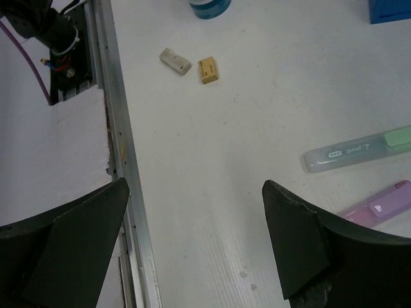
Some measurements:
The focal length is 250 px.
1. to reach the green highlighter @ [360, 151] do the jaws go right? Yes or no?
yes
2. Depth of the rail @ [122, 128] from the viewer?
15.4 in
3. Please say if the white eraser @ [175, 61] is on the left or right of the tool.
left
